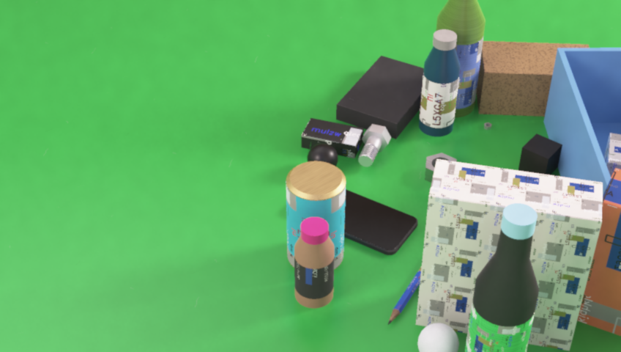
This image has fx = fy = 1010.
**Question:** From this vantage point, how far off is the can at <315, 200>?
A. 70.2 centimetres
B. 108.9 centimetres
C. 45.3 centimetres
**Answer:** B. 108.9 centimetres

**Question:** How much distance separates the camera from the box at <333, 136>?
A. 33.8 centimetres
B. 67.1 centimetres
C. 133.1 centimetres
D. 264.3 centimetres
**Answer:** C. 133.1 centimetres

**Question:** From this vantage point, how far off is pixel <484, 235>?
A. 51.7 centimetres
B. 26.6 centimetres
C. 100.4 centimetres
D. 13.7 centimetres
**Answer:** C. 100.4 centimetres

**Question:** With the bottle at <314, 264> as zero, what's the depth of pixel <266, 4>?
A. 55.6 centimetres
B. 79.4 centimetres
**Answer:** A. 55.6 centimetres

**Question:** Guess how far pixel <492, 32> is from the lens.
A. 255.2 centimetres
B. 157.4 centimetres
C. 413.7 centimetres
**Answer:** B. 157.4 centimetres

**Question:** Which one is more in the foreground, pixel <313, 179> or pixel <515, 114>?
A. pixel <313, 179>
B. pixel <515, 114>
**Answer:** A. pixel <313, 179>

